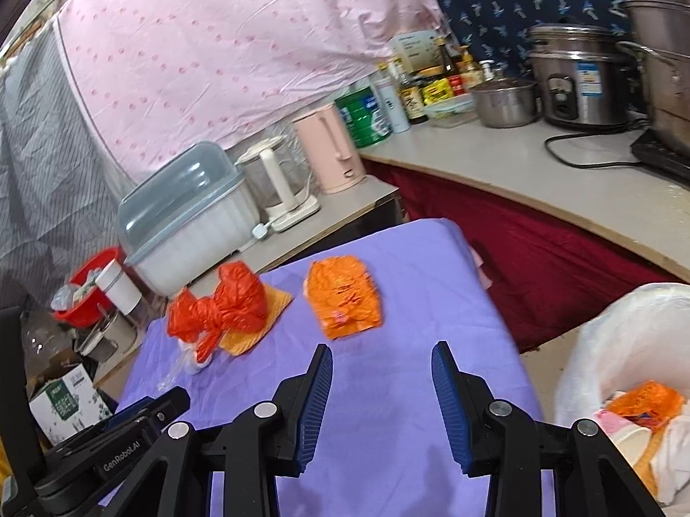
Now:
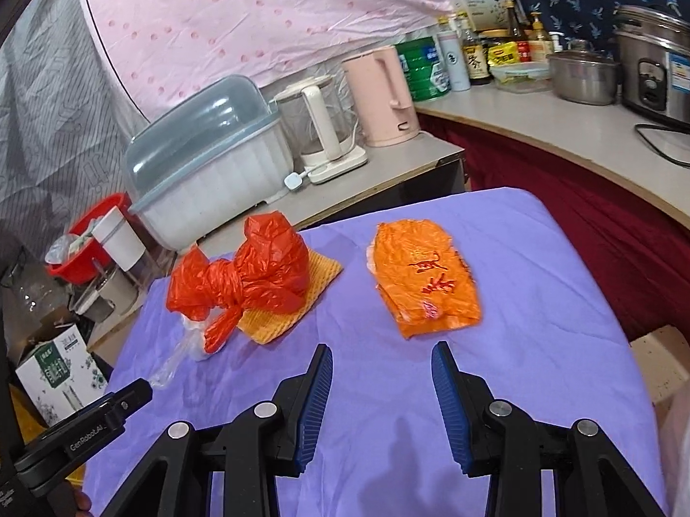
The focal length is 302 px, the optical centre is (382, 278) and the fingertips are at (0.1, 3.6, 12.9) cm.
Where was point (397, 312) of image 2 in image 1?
[321, 322]
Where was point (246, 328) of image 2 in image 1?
[226, 346]
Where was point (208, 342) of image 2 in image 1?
[199, 355]
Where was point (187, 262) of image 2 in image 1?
[180, 299]
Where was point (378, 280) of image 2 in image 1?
[309, 301]
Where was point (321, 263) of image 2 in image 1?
[277, 295]
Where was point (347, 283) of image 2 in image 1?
[295, 307]
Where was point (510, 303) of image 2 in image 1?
[408, 308]
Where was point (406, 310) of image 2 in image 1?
[323, 319]
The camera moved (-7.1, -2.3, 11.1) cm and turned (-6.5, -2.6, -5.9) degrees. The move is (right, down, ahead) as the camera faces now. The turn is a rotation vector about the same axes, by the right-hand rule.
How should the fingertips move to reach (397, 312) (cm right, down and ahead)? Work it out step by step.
In image 1: (321, 322)
Lens distortion: small
Without the rotation = (321, 322) rotated by (6.5, 2.6, 5.9) degrees = (333, 282)
Shift in x = 333 - 397 = -64 px
Pixels from centre = 333 - 382 = -49 px
Depth = (focal length × move right - pixels from centre × move ahead) / shift = (302 × (-7.1) - (-49) × 11.1) / (-64) = (-2144.2 - (-543.9)) / (-64) = -1600.3 / (-64) = 25.0 cm
Right of the camera = (x - centre x) × depth / focal length = (397 - 382) × 25.0 / 302 = 1.2 cm
Down from the camera = (y - centre y) × depth / focal length = (312 - 278) × 25.0 / 302 = 2.8 cm
Offset = (right, down, depth) - fingertips = (1.2, 2.8, 25.0) - (0.1, 3.6, 12.9) = (1.1, -0.8, 12.1) cm
Is that point where the fingertips would close? no
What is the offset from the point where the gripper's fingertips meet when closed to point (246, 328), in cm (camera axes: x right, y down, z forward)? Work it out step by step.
In image 1: (226, 346)
Lens distortion: too large to triangulate
Depth ≈ 30.3 cm
Right of the camera ≈ -14.8 cm
Down from the camera ≈ 5.5 cm
Offset = (right, down, depth) - fingertips = (-14.8, 5.5, 30.3) - (0.1, 3.6, 12.9) = (-14.9, 1.9, 17.4) cm
Is that point where the fingertips would close? no
